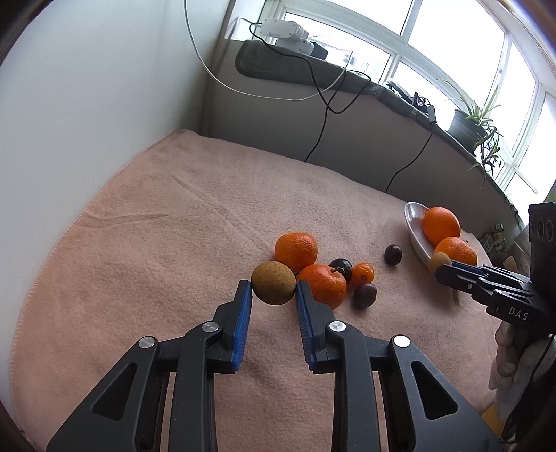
> How much is the width of the round brown fruit near (274, 278)?
About 1.0 in.
> Could you estimate how far the round brown fruit near (274, 278) is from the camera?
About 4.4 in.
> Find the distance between the pink towel near (174, 226) and the camera.
About 7.2 in.
